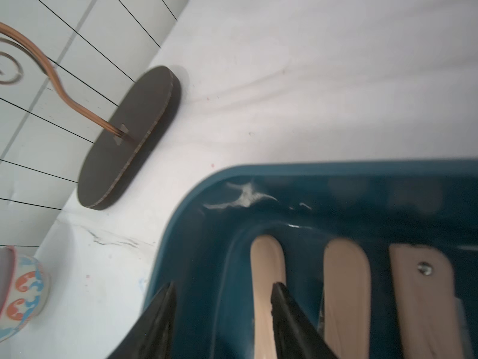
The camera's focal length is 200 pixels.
Input: Looking at a see-through print of this image from the printed side, is the patterned cup near 25,295 to the left or right of the outermost peach knife near 267,263?
A. right
B. left
Output: B
Input: Is it wrong to say that the patterned cup near 25,295 sits right of the outermost peach knife near 267,263 from the camera's point of view?
A. yes
B. no
Output: A
